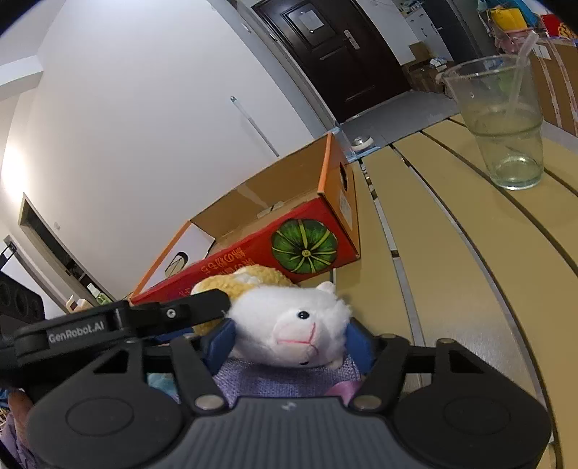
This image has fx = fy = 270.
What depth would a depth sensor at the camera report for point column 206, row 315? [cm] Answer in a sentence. The scene depth at point column 206, row 315 is 16.6 centimetres.
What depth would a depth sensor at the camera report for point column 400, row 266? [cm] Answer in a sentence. The scene depth at point column 400, row 266 is 20.1 centimetres.
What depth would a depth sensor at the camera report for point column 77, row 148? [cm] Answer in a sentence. The scene depth at point column 77, row 148 is 157.9 centimetres.
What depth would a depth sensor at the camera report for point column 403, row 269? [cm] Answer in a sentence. The scene depth at point column 403, row 269 is 19.5 centimetres.
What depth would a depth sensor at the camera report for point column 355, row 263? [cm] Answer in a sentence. The scene depth at point column 355, row 263 is 23.4 centimetres.
